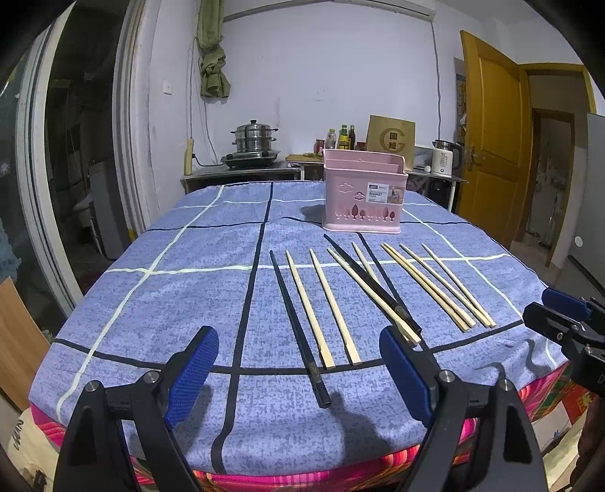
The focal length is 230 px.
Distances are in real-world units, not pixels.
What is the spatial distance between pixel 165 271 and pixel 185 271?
33 mm

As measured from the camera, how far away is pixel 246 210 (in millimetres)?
497

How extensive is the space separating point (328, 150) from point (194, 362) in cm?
43.4

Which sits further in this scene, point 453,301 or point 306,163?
point 306,163

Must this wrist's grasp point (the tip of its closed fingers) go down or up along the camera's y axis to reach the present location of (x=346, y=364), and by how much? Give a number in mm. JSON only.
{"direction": "down", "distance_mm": 44}

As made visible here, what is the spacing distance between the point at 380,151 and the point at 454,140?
0.950m

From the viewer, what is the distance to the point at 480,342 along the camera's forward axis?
0.172 metres

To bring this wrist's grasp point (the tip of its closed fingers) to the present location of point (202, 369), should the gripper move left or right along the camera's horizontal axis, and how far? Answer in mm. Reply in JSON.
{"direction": "left", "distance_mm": 43}

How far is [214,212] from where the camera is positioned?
0.493 m

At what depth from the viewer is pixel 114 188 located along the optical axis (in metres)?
1.194

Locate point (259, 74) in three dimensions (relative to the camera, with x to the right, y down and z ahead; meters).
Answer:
(-0.306, -1.437, 1.301)

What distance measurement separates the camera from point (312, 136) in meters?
1.543

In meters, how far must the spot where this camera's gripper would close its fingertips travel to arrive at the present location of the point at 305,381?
0.059

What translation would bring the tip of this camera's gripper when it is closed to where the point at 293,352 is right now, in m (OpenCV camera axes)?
(-0.005, 0.037, 0.052)

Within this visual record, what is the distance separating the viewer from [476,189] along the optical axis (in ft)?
4.156

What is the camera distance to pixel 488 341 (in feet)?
0.559

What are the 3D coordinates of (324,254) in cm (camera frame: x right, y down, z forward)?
(3.5, -1.4, 32.6)

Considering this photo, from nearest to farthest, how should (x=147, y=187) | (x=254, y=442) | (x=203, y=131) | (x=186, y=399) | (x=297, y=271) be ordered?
(x=186, y=399), (x=254, y=442), (x=297, y=271), (x=147, y=187), (x=203, y=131)

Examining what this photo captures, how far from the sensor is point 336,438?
103mm

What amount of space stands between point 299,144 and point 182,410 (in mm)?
1794

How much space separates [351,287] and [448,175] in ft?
4.646

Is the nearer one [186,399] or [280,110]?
[186,399]

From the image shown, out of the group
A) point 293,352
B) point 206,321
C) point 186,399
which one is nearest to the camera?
point 186,399

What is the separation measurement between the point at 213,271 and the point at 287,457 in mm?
239

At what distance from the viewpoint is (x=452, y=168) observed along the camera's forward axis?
1.182 metres

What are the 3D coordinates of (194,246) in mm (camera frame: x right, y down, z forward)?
(-169, -29, 346)
